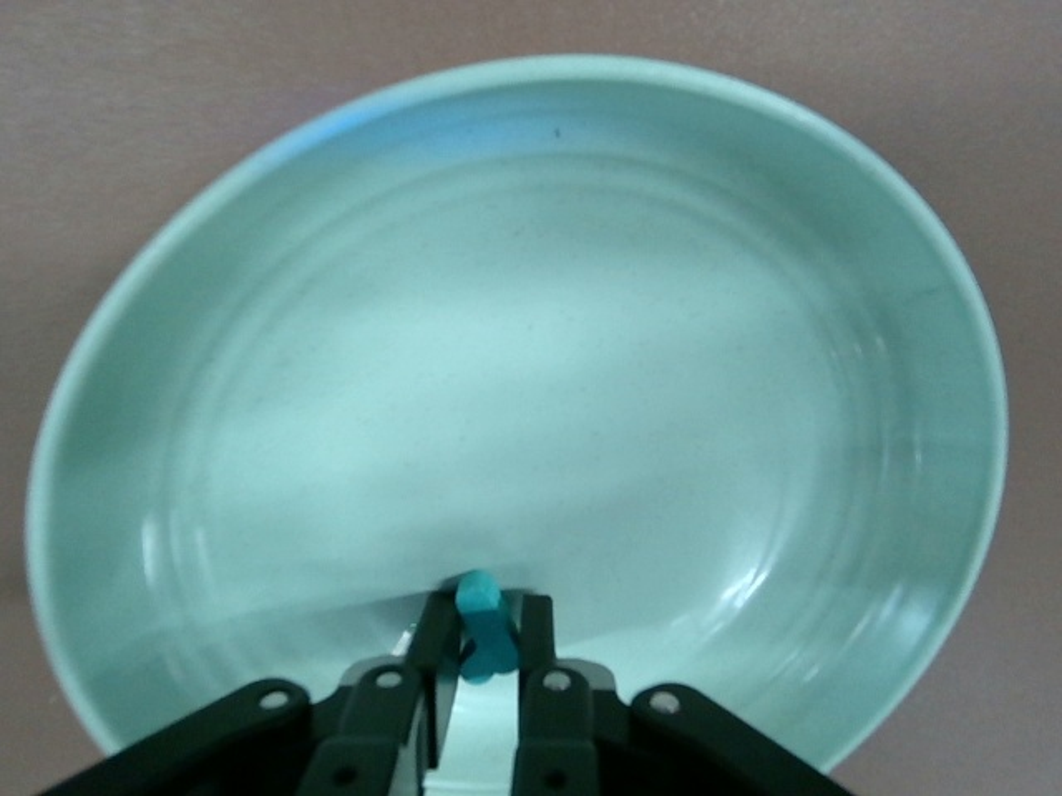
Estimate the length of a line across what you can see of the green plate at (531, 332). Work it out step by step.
Actual size ≈ 18.1 cm
Opposite edges: (55, 395), (1006, 421)
Apparent size = √((1006 − 55)² + (421 − 395)²) = 951 px
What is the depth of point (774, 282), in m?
0.135
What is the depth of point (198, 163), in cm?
11.9
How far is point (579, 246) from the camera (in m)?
0.129
